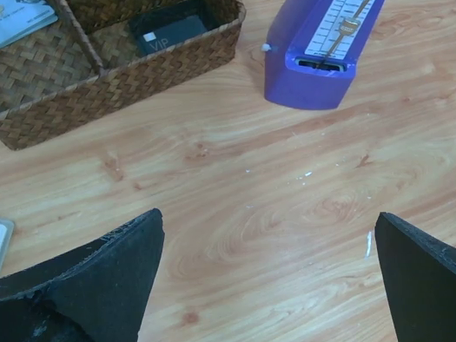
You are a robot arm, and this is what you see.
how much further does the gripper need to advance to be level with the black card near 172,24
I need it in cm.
The black card near 172,24: 31.1cm.
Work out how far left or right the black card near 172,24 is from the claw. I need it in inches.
Estimate: 4.4in left.
